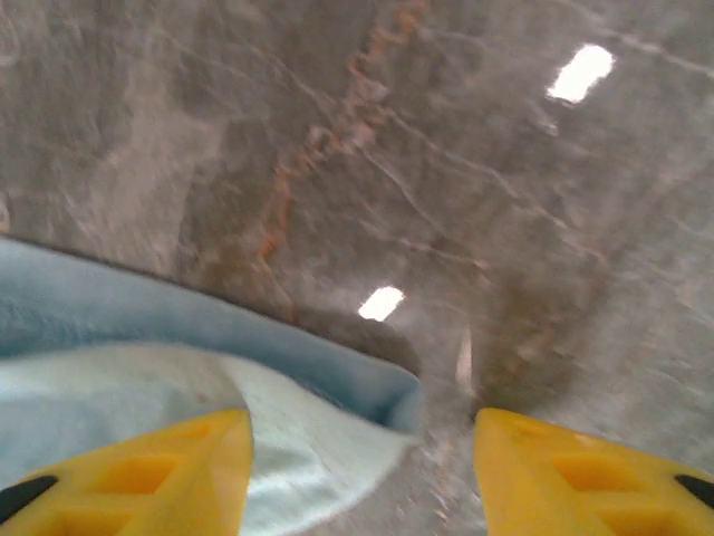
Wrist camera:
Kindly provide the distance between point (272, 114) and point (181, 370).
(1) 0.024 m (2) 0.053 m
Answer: (2) 0.053 m
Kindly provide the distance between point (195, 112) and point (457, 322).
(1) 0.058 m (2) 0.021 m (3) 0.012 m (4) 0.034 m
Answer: (1) 0.058 m
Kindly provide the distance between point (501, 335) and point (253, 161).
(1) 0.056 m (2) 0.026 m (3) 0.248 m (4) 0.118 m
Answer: (1) 0.056 m
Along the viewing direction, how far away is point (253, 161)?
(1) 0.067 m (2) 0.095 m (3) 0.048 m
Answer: (1) 0.067 m
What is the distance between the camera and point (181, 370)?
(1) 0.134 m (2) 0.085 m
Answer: (2) 0.085 m
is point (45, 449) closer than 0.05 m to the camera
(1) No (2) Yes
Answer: (1) No
